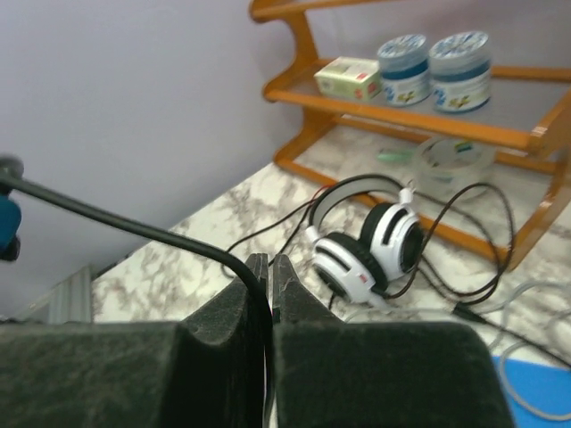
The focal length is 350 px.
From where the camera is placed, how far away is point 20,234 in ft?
2.244

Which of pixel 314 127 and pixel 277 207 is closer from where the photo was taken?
pixel 277 207

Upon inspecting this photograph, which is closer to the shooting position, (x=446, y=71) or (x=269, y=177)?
(x=446, y=71)

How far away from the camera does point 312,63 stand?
0.708 m

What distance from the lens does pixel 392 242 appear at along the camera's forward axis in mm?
405

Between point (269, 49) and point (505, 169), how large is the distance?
20.21 inches

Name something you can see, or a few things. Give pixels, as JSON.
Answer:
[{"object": "cable", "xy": [134, 226]}]

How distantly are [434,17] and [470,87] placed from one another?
0.212 m

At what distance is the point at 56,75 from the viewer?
0.591 meters

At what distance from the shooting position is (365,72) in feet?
1.662

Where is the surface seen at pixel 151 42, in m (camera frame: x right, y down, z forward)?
(-0.251, -0.319, 0.635)

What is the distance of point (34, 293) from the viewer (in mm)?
750

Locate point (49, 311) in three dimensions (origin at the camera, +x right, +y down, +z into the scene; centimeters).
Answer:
(-48.8, 19.5, 70.7)

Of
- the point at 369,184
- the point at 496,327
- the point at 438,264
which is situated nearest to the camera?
the point at 496,327

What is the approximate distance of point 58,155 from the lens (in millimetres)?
648

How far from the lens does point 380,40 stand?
26.33 inches

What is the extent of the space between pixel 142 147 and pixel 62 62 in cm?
19.2

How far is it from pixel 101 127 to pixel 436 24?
610 mm
